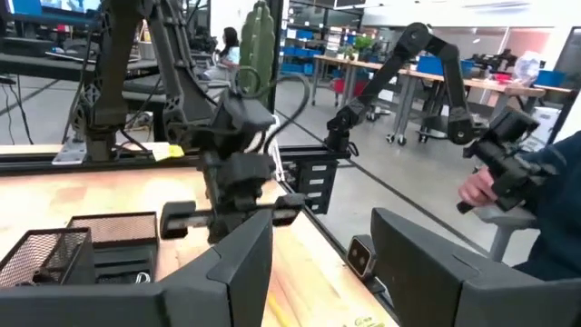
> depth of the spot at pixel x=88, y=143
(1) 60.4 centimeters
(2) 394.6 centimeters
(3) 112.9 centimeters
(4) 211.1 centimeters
1
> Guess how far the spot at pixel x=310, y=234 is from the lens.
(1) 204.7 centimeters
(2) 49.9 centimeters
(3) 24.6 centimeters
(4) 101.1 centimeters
2
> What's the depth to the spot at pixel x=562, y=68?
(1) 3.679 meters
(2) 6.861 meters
1
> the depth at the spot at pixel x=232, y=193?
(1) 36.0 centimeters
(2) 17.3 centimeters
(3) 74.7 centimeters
1
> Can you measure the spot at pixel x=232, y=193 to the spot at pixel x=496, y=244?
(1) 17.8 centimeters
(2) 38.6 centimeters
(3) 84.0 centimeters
3
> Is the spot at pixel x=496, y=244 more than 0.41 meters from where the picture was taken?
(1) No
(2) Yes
2
